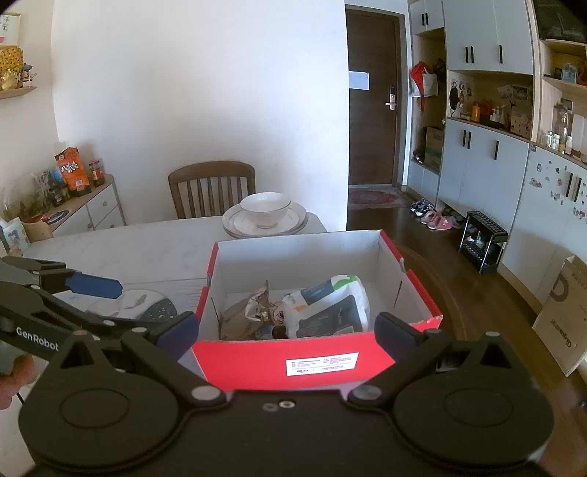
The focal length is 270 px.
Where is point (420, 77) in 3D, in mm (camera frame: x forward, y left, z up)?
(2189, -1391, 1810)

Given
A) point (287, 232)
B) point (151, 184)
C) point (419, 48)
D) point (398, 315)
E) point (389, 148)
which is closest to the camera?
point (398, 315)

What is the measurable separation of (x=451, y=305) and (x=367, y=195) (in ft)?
8.714

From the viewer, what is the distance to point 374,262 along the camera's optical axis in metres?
0.469

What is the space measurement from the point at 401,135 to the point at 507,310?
2.230m

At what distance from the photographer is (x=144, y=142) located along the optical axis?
1.194m

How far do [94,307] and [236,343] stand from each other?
1.287 feet

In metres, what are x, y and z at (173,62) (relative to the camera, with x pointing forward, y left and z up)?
(0.996, 0.550, 0.903)

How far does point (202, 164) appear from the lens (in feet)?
4.095

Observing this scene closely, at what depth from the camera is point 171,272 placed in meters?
0.552

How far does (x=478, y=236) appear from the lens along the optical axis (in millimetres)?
1742

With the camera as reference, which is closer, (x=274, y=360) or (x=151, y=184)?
(x=274, y=360)

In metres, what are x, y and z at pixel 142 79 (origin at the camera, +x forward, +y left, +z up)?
(1.011, 0.719, 0.849)

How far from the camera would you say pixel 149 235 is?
2.315 ft

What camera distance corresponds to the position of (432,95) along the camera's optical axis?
2.251m

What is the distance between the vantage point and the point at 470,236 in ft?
5.971

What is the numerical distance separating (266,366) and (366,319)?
0.389 feet

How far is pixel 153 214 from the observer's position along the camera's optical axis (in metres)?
1.406

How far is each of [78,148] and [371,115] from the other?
277.5cm

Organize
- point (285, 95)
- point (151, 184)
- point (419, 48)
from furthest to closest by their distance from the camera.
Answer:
point (419, 48)
point (151, 184)
point (285, 95)

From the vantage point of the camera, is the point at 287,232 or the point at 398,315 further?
the point at 287,232

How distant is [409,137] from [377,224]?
1.225 meters

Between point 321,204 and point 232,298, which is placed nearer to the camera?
point 232,298
